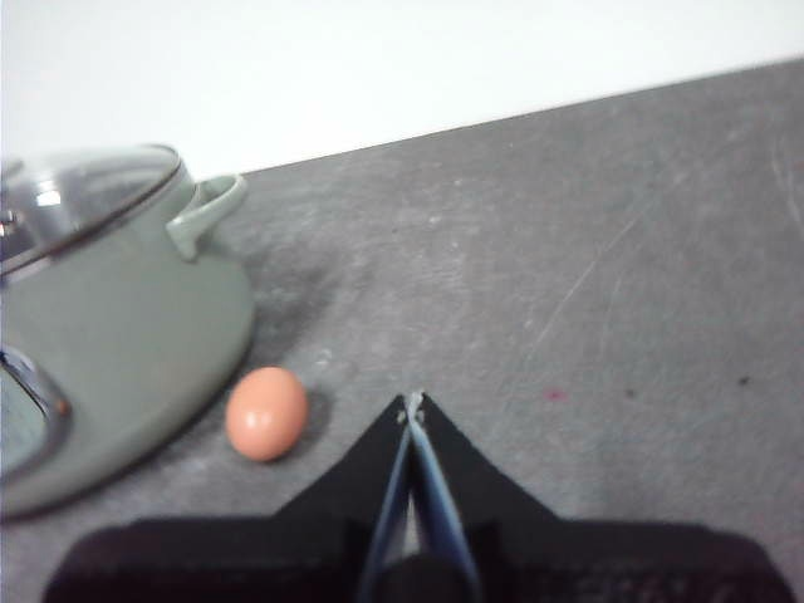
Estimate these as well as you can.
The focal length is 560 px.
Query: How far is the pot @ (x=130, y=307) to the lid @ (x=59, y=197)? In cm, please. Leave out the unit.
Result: 18
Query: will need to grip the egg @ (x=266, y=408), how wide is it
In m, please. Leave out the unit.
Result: 0.04
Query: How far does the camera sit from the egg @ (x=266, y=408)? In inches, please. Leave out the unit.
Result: 12
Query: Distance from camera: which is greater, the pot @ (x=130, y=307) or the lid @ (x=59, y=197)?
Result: lid
